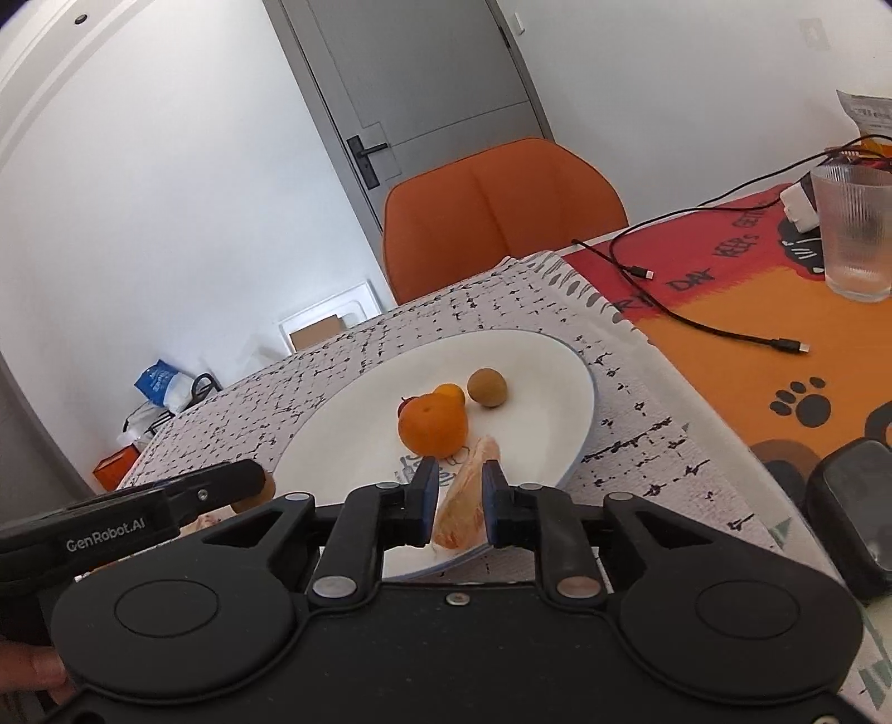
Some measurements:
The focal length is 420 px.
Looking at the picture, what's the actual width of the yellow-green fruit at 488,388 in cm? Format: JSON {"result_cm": 2.8}
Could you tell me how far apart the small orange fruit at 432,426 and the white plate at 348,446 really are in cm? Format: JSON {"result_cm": 8.4}
